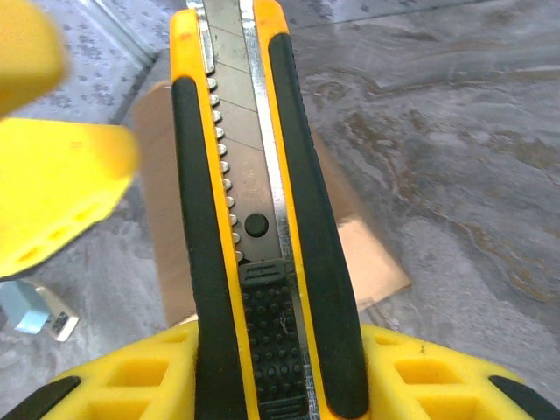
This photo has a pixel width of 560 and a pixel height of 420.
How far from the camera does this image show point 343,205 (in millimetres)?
177

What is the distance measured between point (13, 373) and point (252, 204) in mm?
611

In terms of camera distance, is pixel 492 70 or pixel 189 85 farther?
pixel 492 70

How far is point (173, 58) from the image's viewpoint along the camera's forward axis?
80 mm

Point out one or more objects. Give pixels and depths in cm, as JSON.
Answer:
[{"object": "utility knife", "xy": [255, 201], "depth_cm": 7.7}]

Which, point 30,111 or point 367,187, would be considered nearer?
point 367,187

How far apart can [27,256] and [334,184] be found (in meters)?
0.139

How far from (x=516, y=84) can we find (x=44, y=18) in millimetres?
408

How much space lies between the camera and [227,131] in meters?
0.079

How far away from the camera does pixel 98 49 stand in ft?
2.188

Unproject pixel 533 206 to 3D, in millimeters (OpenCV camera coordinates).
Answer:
(216, -3, 290)

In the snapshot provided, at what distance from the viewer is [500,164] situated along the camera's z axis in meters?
0.318

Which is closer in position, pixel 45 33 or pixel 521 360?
pixel 45 33

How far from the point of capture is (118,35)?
0.682 metres

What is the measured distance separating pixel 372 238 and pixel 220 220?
0.465 feet

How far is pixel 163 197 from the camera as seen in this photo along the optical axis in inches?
9.94

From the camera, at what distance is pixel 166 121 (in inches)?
11.55

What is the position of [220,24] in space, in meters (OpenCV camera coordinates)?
(-0.015, -0.045, 0.082)
